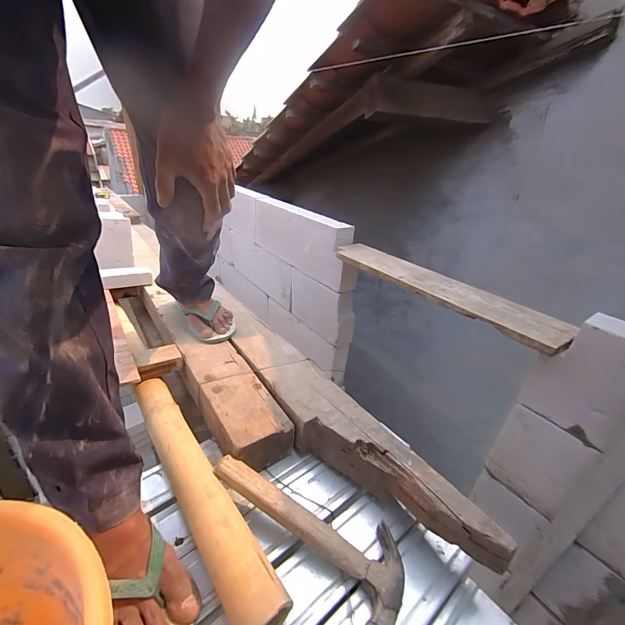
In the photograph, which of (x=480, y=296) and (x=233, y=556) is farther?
(x=480, y=296)

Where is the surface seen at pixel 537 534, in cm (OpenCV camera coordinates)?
(42.8, 42.4, 62.2)

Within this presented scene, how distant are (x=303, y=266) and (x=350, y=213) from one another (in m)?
0.930

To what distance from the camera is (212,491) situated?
44.6 cm

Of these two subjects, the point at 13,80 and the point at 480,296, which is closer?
the point at 13,80

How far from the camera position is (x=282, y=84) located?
1.412m

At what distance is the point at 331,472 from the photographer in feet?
1.807

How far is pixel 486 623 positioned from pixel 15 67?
29.93 inches

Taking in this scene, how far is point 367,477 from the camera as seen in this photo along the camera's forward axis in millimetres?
508

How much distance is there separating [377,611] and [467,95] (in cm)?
151.8

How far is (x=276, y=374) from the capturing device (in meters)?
0.644

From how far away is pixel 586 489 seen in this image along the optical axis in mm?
549

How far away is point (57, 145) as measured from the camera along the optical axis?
0.295 metres

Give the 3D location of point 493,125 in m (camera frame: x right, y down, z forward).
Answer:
(0.694, -0.717, 1.272)

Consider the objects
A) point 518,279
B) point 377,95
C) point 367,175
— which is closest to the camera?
point 377,95

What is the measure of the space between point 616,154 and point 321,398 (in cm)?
114.9

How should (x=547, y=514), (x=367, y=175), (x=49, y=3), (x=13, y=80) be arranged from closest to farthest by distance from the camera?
(x=13, y=80) → (x=49, y=3) → (x=547, y=514) → (x=367, y=175)

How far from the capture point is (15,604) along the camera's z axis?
29.3 cm

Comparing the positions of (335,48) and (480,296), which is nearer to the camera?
(480,296)

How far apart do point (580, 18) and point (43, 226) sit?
156.5 centimetres

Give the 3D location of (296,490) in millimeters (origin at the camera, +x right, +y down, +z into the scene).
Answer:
(-26, 289, 522)

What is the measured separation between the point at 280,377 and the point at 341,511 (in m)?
0.251

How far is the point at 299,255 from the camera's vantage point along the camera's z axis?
117.8cm
